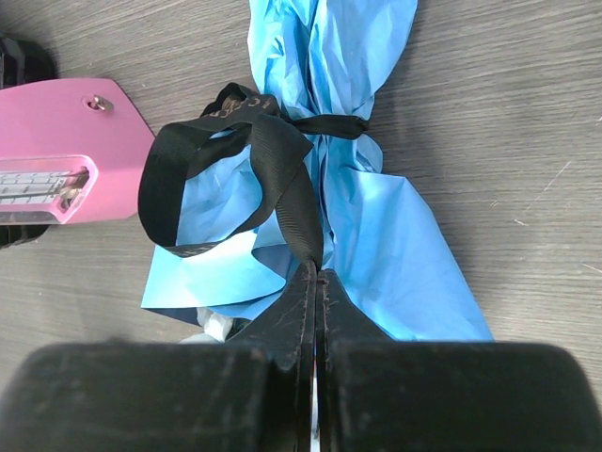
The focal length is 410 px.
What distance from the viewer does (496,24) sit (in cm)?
22.1

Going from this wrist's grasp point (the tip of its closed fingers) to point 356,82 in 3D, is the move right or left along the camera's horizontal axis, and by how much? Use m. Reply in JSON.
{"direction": "right", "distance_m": 0.025}

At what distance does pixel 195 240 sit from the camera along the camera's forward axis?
0.233 m

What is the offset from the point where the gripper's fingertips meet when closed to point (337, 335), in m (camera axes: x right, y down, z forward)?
(0.001, 0.005, -0.068)

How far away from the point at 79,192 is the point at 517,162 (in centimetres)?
32.1

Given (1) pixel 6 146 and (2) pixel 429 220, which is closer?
(2) pixel 429 220

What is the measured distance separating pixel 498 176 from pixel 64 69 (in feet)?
1.333

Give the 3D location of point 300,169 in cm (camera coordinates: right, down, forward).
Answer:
(0.0, -2.4, 17.2)

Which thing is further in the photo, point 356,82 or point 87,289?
point 87,289

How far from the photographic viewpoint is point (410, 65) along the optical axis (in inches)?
9.81

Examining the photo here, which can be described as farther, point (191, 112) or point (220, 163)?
point (191, 112)

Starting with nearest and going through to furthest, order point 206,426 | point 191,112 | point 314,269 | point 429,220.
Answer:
point 206,426, point 314,269, point 429,220, point 191,112

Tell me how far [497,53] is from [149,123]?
28.6cm

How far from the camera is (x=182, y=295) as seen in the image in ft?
0.735

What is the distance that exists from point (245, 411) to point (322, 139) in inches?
7.07

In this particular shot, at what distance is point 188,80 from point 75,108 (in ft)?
0.299

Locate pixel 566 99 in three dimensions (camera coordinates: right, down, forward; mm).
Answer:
(146, -69, 213)

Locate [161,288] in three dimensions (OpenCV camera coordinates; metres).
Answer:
(-0.078, 0.035, 0.233)

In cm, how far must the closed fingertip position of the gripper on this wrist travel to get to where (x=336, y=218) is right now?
7.2

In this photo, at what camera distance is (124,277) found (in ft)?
1.443

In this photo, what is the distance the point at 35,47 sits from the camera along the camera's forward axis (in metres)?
0.392

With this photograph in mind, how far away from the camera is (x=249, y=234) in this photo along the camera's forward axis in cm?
19.5

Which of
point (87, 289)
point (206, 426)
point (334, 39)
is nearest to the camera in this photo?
point (206, 426)

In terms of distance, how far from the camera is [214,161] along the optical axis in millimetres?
242

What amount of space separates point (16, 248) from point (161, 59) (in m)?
0.352

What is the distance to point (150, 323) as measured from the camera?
0.437 metres

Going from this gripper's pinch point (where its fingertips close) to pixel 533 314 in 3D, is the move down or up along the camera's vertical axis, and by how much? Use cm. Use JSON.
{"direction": "down", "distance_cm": 3.8}
